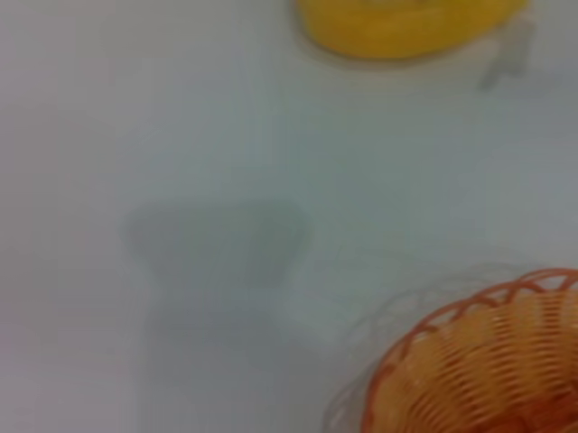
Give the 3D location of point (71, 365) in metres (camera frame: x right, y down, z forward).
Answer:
(-0.116, 0.081, 0.306)

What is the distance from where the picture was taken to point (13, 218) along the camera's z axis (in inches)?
13.75

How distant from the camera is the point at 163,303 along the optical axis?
0.321m

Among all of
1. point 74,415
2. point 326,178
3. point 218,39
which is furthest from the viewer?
point 218,39

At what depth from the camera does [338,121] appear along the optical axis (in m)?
0.377

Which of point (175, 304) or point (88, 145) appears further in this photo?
point (88, 145)

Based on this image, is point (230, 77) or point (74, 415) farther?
point (230, 77)

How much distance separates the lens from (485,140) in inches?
14.44

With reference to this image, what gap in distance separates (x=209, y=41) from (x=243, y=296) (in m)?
0.203

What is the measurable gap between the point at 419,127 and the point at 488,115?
1.87 inches

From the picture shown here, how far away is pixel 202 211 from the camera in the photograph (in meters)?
0.348

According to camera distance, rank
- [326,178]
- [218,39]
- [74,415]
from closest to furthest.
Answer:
[74,415] → [326,178] → [218,39]

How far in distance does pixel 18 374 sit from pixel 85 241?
0.084m

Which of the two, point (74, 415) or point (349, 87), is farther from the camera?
point (349, 87)

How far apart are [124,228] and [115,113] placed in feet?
0.300

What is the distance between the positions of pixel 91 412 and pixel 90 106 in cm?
20.7

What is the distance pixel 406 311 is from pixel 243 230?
0.109 m

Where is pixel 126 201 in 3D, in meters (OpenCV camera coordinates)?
(-0.100, -0.011, 0.353)

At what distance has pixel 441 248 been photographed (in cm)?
33.2

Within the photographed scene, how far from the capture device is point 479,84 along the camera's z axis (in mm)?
388

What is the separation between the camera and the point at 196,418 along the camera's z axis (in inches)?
11.50

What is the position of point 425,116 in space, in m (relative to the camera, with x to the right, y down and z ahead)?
(0.097, -0.070, 0.377)

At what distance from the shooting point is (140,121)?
1.251 feet
